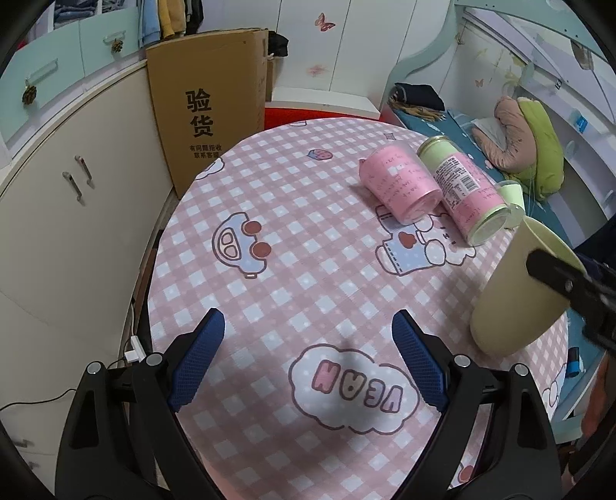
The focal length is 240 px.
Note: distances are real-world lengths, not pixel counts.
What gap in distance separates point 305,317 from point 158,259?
13.3 cm

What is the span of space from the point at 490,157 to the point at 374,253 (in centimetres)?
144.7

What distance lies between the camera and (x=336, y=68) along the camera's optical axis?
117.2 centimetres

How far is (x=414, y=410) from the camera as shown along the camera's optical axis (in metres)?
0.129

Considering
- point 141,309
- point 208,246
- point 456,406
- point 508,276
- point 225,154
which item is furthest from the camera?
point 141,309

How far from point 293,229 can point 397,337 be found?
0.133m

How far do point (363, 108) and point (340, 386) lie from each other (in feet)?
4.630

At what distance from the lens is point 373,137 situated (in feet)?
1.105

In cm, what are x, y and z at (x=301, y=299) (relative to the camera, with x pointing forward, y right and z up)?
(17.3, -0.5, -3.8)

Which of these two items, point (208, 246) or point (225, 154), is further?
point (225, 154)

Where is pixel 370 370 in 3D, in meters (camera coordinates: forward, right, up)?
(0.146, 0.043, -0.086)

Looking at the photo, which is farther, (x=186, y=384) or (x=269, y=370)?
(x=269, y=370)

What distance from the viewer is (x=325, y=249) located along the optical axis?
0.201 m

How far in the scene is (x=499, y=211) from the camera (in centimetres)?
18.2

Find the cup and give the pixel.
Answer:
(519, 296)

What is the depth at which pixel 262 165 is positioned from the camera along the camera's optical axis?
258 millimetres

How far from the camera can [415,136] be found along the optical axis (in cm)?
37.1

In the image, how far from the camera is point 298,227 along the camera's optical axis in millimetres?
212
